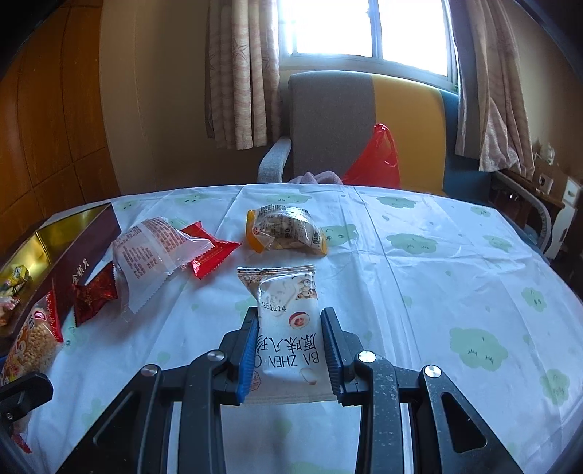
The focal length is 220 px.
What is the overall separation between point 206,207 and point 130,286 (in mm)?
214

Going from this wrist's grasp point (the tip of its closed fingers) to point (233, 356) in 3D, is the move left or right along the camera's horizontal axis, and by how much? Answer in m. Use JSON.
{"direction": "left", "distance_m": 0.023}

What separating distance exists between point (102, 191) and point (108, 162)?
0.246m

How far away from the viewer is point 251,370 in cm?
8.7

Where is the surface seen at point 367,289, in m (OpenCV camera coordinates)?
(0.070, 0.032, 0.191)

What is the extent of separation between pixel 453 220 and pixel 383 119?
759 mm

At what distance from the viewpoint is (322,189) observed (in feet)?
1.216

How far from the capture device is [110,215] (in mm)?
262

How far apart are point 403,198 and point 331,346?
353 millimetres

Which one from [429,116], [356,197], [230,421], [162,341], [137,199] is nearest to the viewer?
[230,421]

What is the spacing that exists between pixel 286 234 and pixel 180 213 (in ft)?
0.665

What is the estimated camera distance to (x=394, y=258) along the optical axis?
0.736 ft

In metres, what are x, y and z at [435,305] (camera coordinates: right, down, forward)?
(0.132, 0.047, 0.169)

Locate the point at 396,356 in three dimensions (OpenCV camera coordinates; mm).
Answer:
(77, 74, 136)

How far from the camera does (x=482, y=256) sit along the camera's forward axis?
0.220 m

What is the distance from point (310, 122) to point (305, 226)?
2.719 ft

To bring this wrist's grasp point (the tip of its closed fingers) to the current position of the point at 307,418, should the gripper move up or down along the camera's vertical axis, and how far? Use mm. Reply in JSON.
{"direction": "down", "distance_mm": 61}

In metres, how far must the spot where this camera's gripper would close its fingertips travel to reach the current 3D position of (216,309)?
0.082

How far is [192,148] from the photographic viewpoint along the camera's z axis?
1218mm

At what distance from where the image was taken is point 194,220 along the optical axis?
0.306 meters

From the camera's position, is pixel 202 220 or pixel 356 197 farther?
pixel 356 197

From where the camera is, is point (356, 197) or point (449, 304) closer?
point (449, 304)

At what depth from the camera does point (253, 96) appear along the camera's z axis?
82.8 cm

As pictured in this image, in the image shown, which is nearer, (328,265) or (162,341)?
(162,341)

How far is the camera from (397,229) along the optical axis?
27.0 centimetres

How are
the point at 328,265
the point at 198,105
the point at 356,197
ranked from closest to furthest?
the point at 328,265 → the point at 356,197 → the point at 198,105

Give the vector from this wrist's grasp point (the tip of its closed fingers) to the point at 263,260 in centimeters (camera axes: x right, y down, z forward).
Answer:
(-2.8, -3.0, 10.0)
